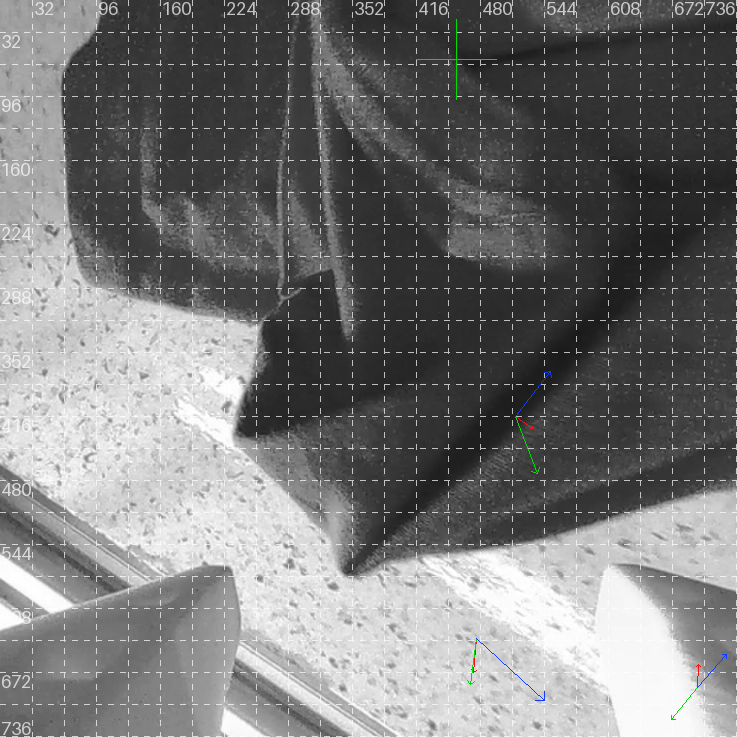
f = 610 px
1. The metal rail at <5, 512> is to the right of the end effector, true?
no
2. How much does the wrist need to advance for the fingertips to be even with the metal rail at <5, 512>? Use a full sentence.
In the gripper's forward direction, the gap from the tips to the metal rail at <5, 512> measures 0.109 m.
